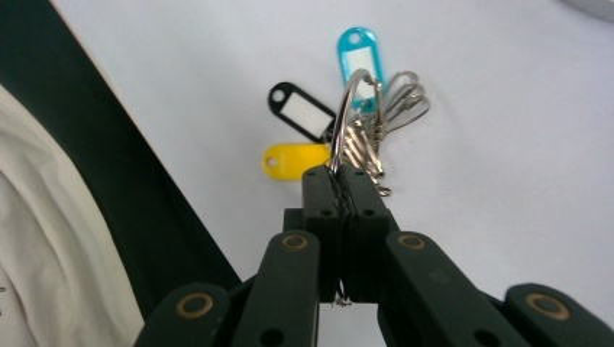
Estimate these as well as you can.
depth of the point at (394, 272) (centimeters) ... 6.7
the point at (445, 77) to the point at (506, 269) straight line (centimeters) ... 12.2
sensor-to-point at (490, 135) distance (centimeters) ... 17.9
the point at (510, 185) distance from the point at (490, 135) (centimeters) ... 3.2
